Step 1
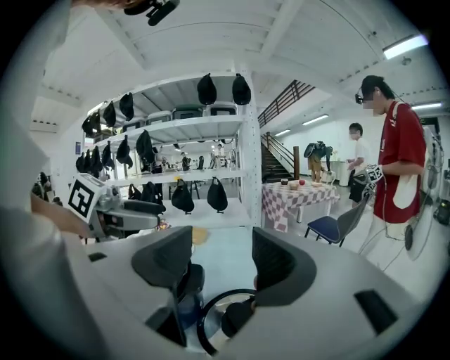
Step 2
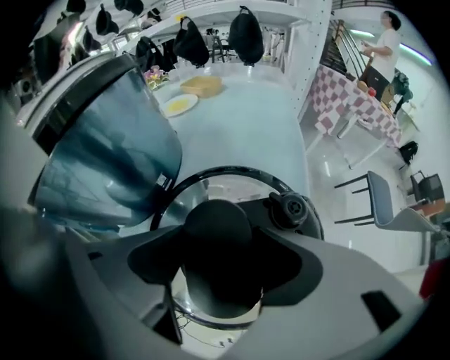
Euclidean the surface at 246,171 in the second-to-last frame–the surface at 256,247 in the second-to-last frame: 72.8cm
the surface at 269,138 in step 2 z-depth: 23.7cm
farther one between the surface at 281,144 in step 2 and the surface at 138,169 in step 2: the surface at 281,144 in step 2
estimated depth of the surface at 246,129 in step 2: 25.5cm
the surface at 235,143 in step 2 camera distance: 24.0cm
